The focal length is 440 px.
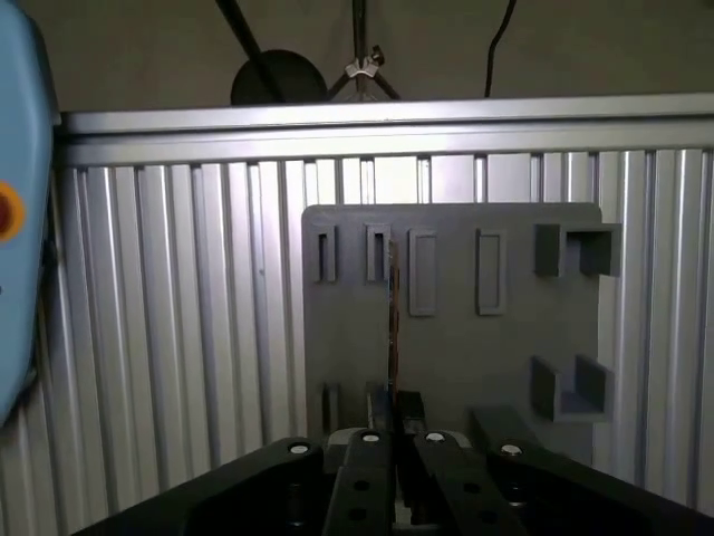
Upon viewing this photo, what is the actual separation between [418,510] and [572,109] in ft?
0.942

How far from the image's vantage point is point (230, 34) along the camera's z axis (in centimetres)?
115.8

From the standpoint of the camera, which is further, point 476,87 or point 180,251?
point 476,87

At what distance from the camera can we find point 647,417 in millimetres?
321

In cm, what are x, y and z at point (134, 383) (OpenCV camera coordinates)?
(-16.3, 8.1, 31.9)

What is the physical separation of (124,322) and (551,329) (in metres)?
0.304

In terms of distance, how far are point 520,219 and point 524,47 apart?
1.066 m

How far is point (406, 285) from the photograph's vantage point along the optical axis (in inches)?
11.75

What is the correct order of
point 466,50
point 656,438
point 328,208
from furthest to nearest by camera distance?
point 466,50, point 656,438, point 328,208

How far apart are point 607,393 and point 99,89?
136.1 cm

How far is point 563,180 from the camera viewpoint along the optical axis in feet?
1.005

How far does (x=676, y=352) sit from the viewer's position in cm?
31.7

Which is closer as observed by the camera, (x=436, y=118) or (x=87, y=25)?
(x=436, y=118)

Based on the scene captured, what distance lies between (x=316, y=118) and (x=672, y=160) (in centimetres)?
24.9

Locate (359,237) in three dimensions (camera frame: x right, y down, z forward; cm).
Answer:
(0.1, -2.4, 29.9)

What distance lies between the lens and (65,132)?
0.300 m

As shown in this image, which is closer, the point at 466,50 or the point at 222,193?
the point at 222,193

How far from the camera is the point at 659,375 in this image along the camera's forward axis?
1.045ft

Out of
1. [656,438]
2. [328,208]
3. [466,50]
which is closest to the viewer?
[328,208]

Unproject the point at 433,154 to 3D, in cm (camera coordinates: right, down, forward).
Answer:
(5.2, -8.1, 30.4)

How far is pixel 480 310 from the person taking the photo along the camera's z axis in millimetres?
297

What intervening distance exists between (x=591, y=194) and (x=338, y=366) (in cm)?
21.5

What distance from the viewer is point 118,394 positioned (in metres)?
0.320
